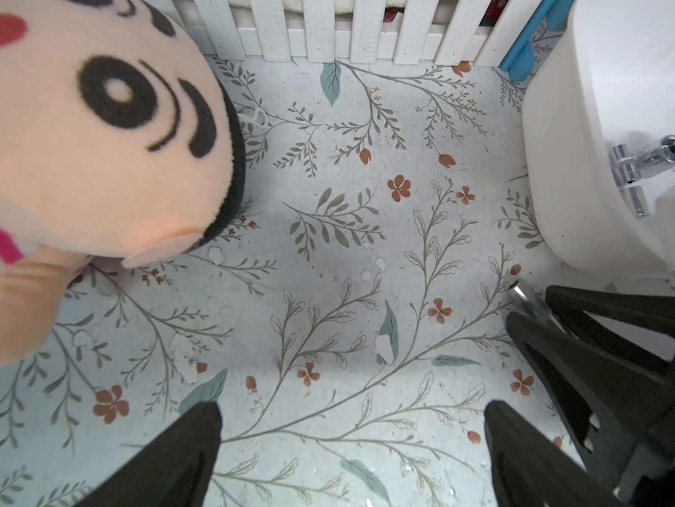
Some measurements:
the plush doll seen at column 106, row 146 offset from fingertips: left: 0.080 m, up: 0.075 m, forward: 0.034 m
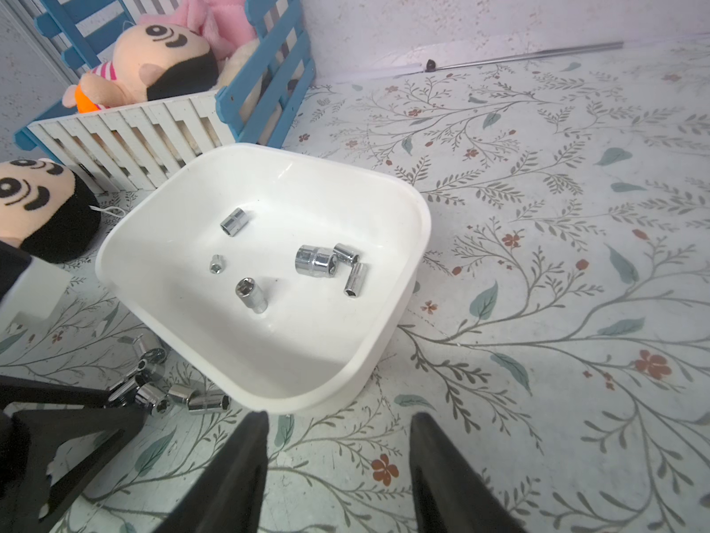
the toy crib seen at column 125, row 147 offset from fingertips: left: 0.265 m, up: 0.041 m, forward: 0.325 m
